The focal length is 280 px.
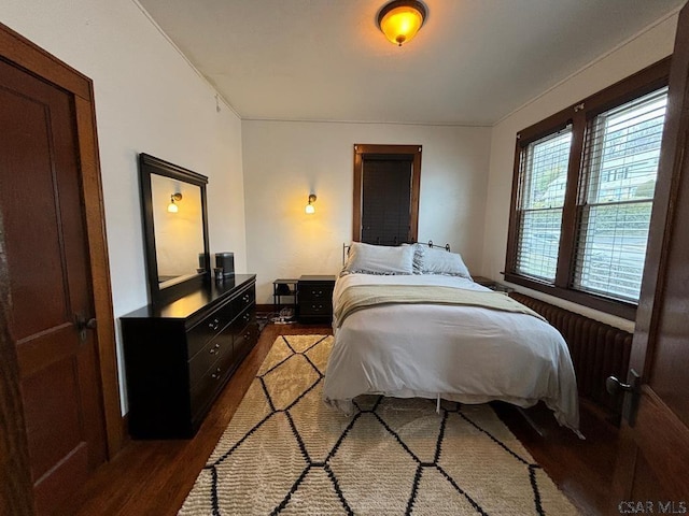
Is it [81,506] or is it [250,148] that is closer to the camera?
[81,506]

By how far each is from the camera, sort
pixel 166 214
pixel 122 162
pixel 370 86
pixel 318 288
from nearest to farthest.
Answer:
pixel 122 162 < pixel 166 214 < pixel 370 86 < pixel 318 288

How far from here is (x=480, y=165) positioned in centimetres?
386

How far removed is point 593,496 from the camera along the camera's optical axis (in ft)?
4.54

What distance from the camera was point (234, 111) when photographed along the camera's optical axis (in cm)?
344

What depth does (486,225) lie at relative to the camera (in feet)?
12.9

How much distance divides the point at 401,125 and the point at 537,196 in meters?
1.88

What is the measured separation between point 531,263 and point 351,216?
7.23ft

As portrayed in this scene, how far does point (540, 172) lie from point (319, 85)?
7.99 ft

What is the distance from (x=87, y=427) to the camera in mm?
1431

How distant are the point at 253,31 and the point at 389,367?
2.48 metres

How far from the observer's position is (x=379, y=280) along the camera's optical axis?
2895 mm

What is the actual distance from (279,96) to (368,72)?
1055mm

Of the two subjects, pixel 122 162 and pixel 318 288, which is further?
pixel 318 288

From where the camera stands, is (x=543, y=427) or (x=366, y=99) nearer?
(x=543, y=427)

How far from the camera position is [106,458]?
153 cm

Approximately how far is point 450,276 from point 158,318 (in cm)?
282

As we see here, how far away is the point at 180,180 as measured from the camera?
2297 millimetres

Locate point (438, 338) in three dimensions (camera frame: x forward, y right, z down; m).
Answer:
(1.78, 0.60, 0.51)

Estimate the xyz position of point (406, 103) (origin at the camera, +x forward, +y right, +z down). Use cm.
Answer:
(316, 70, -174)

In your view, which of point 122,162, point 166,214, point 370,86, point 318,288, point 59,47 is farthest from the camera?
point 318,288

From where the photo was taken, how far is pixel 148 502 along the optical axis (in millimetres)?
1319

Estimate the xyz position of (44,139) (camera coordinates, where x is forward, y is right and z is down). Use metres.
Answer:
(1.23, -1.31, -0.52)
